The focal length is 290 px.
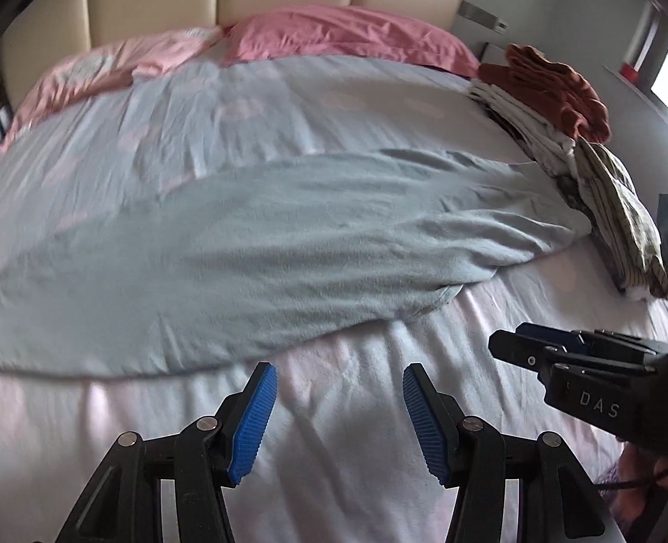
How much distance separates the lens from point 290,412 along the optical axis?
14.4cm

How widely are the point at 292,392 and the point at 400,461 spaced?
7.5 centimetres

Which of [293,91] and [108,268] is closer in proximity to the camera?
[108,268]

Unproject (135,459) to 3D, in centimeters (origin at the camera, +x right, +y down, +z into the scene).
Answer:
(-5.5, 4.9, 5.1)

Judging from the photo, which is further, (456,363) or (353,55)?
(353,55)

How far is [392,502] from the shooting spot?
4.75 inches

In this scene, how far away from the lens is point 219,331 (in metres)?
0.161

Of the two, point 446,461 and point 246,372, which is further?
point 246,372

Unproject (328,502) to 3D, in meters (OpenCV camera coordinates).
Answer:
(-0.004, 0.124, 0.118)

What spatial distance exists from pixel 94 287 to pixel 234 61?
0.502 m

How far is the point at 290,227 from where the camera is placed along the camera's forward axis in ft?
0.692

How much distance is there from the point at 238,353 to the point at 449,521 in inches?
6.65

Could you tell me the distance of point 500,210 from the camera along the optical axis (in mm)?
271

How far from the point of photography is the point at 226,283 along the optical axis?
17.9cm

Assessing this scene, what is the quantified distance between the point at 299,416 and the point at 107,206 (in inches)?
9.88

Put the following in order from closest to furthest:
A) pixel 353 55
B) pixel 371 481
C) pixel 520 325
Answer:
pixel 371 481 < pixel 520 325 < pixel 353 55

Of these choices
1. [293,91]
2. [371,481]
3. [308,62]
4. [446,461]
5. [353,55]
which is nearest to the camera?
[446,461]

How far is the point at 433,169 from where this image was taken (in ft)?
0.927

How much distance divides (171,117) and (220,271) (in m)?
0.270

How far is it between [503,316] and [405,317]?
0.086m

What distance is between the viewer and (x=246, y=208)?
21.6 cm

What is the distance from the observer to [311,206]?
0.739ft

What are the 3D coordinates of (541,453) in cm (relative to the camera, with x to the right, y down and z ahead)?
(5.7, 4.8, 5.1)
